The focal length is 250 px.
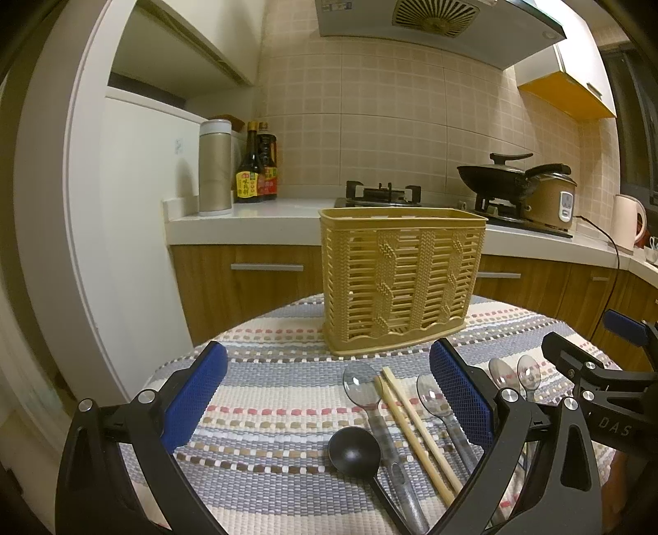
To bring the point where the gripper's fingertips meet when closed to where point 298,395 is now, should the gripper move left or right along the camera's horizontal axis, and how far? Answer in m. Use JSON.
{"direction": "left", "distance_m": 0.027}

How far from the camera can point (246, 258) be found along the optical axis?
46.5 centimetres

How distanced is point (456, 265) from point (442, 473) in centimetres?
20.6

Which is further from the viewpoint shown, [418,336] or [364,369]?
[418,336]

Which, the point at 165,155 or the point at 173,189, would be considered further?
the point at 173,189

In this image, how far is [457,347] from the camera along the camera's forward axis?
263 mm

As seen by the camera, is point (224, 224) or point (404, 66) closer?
point (224, 224)

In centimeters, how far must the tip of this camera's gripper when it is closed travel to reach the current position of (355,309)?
12.0

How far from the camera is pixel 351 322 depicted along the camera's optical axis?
0.254 meters

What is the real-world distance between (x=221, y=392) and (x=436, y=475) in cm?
20.0

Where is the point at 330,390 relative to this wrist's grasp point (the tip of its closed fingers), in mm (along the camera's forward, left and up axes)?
(88, -2, -74)

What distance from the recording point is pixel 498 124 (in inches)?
32.20

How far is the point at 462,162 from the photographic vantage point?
0.902 meters

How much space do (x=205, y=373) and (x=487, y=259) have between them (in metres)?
0.523

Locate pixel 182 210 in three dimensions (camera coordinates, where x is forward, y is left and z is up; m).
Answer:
(0.482, 0.322, 0.139)

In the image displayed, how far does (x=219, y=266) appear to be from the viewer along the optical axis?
475 mm

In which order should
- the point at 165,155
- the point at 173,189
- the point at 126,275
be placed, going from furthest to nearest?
the point at 173,189, the point at 165,155, the point at 126,275

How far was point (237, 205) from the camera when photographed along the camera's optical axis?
0.697 metres

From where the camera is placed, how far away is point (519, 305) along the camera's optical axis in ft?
1.610

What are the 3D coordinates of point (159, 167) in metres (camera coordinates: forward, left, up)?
(0.394, 0.340, 0.213)

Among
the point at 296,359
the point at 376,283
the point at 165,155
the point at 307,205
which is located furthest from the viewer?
the point at 307,205

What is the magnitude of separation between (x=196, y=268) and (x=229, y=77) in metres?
0.760

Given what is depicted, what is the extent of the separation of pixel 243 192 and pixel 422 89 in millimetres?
843

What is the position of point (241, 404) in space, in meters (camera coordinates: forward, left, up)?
(0.197, 0.078, -0.119)

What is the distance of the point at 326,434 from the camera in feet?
0.562

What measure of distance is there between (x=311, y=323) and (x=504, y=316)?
28.8cm

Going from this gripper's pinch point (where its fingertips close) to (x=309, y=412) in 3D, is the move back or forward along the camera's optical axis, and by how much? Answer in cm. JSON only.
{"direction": "forward", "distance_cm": 6.2}
